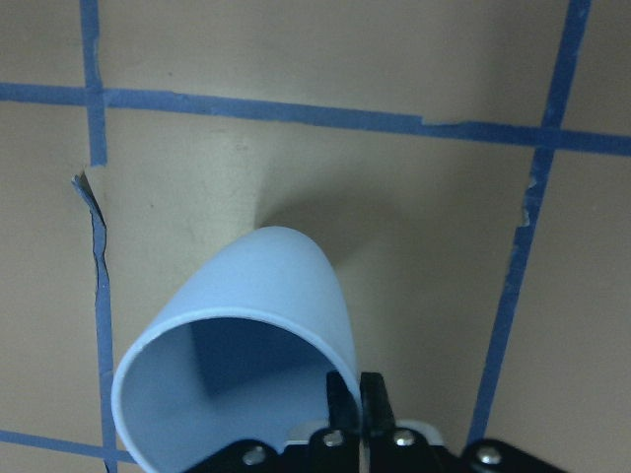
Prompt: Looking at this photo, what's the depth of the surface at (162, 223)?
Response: ~27.1 centimeters

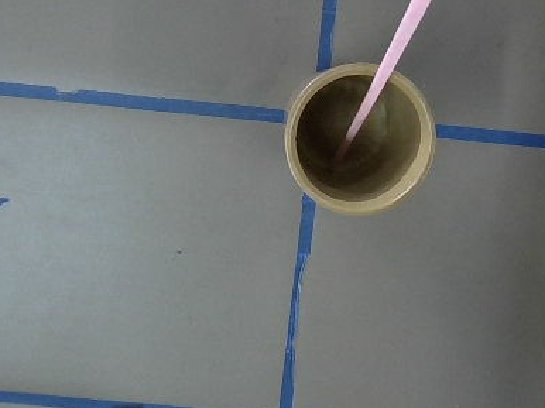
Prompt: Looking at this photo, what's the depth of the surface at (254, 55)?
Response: ~46.6 centimeters

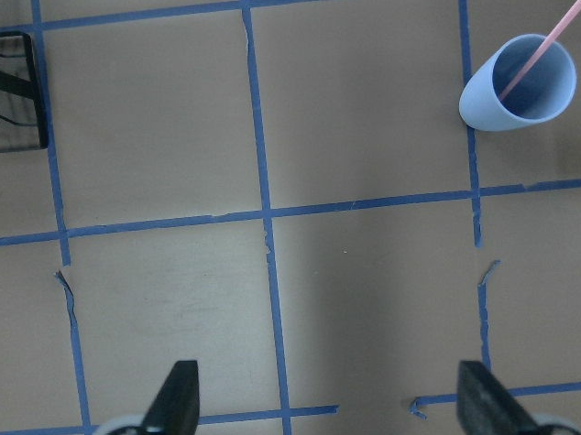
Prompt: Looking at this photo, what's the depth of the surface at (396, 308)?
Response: ~50.4 centimeters

